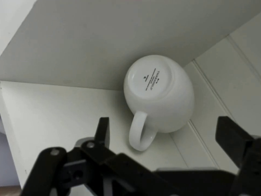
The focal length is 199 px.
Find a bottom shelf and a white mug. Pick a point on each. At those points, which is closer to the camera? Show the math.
Bottom shelf: pixel (60, 114), depth ≈ 20.9 cm
White mug: pixel (165, 103), depth ≈ 25.6 cm
Comparison: 20.9 < 25.6
Answer: bottom shelf
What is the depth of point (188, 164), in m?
0.379
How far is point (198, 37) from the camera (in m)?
0.295
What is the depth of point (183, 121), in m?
0.286
